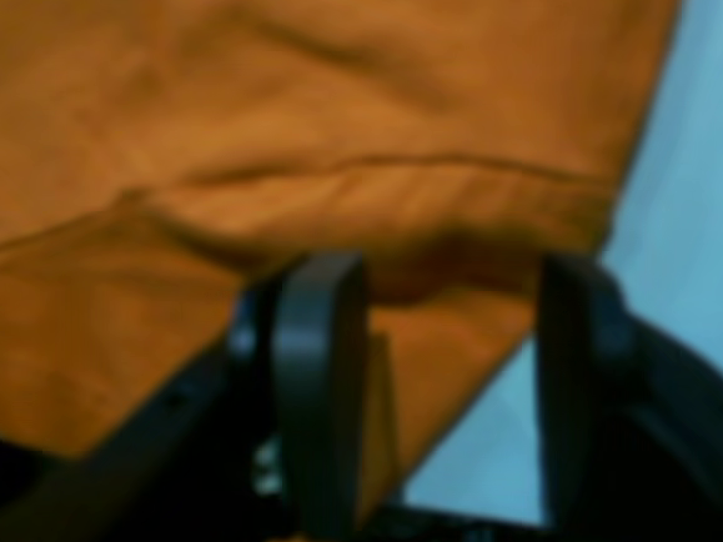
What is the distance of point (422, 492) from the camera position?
136 mm

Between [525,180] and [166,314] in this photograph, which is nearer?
[525,180]

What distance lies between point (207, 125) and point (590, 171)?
0.288 ft

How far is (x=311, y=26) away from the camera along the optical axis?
0.488 feet

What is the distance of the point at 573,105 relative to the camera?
121mm

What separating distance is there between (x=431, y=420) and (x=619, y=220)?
5.2 cm

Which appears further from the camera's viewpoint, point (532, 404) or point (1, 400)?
point (1, 400)

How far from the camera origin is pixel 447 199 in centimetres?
12.5

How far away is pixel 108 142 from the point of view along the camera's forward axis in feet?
0.594

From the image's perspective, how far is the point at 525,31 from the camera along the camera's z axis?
127mm

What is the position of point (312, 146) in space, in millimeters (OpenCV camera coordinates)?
(-9, -25, 145)

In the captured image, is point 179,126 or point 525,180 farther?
point 179,126

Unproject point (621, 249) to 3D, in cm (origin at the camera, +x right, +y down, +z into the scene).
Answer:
(4.6, -0.4, 11.8)

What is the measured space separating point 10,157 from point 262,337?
0.140 metres

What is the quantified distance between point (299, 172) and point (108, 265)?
58 mm

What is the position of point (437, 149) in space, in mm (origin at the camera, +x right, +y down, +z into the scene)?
(15, -23, 131)

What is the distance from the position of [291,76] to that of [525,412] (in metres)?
0.086

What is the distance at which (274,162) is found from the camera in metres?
0.150

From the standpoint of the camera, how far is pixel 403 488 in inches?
5.41

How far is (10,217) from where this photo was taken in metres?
0.197

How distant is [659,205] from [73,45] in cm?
14.9
